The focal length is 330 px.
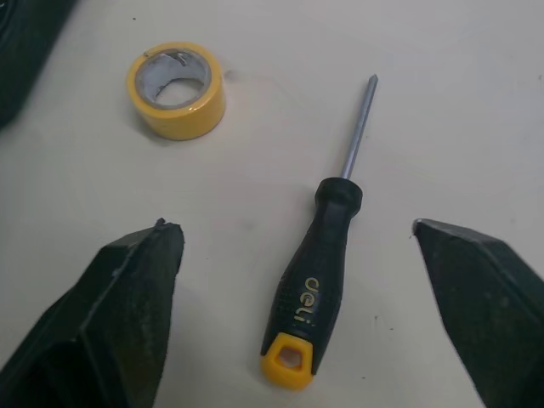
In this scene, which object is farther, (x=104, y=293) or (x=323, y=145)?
(x=323, y=145)

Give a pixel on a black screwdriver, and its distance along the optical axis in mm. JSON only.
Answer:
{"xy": [316, 275], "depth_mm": 120}

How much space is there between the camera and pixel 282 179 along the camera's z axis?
0.152 m

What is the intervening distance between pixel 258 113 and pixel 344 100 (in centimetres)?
4.3

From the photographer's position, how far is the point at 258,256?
0.452ft

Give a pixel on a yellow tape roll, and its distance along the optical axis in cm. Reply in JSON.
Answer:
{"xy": [175, 89], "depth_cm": 16.8}

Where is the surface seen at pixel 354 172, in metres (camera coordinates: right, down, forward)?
(0.038, -0.014, 0.151)

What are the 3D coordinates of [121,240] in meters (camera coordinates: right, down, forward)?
(-0.034, 0.008, 0.076)

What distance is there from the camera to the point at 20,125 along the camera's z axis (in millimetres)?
161

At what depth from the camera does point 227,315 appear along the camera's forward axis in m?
0.127

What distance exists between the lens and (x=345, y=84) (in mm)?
170

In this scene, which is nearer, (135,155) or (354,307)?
(354,307)

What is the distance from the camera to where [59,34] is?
186 millimetres

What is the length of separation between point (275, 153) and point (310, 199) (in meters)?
0.028

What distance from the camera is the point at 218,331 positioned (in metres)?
0.124

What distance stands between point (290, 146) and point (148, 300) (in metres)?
0.105

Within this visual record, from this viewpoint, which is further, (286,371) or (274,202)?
(274,202)

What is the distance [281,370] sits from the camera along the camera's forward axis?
0.110 metres

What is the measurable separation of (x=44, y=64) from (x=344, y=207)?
173mm
